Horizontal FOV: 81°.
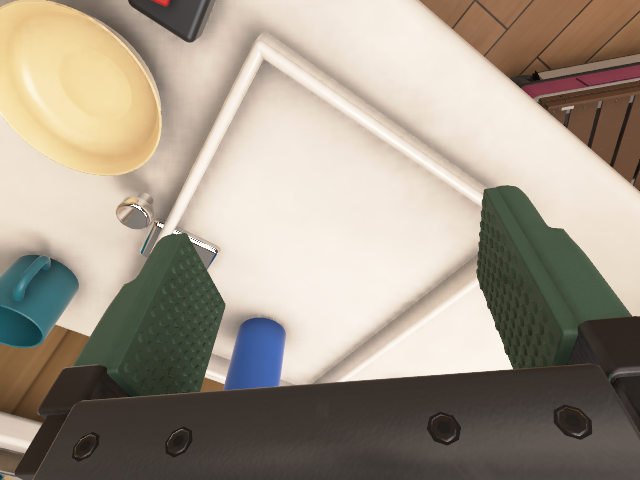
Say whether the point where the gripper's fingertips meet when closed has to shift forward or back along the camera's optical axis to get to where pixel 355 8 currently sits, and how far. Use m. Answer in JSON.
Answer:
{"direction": "forward", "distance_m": 0.184}

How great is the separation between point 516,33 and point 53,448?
4.374 ft

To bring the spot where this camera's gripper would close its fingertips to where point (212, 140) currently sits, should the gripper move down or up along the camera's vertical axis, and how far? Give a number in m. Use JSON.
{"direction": "up", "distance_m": 0.100}

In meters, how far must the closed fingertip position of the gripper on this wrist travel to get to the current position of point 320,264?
0.374

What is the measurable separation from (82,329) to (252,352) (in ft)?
1.018

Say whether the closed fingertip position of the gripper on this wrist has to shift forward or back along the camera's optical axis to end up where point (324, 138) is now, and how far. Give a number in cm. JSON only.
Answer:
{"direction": "forward", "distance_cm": 25.9}

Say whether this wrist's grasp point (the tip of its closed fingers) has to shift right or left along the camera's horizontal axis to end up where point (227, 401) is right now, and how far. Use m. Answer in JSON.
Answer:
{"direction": "left", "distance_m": 0.022}

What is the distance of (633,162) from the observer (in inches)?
40.43

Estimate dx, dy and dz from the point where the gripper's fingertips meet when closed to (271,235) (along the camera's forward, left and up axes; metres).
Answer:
(0.344, 0.067, 0.011)

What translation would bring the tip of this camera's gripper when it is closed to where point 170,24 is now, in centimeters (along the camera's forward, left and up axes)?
(17.1, 12.5, 17.8)

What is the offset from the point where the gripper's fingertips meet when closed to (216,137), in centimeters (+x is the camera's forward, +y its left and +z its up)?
(22.6, 10.4, 10.2)

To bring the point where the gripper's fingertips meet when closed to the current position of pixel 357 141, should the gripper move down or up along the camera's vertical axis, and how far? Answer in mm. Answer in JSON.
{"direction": "up", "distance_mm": 107}

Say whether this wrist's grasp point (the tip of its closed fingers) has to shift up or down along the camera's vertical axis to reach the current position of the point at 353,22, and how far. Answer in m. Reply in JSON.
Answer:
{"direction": "up", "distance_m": 0.191}

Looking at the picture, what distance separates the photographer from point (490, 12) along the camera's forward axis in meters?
1.046

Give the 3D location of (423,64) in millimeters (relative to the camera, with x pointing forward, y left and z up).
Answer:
(341, -93, 158)

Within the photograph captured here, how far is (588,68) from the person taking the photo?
40.59 inches

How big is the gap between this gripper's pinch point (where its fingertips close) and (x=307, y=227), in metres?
0.335

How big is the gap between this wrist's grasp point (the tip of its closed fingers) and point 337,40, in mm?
270

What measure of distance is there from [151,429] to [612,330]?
3.31 inches

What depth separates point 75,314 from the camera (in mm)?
595
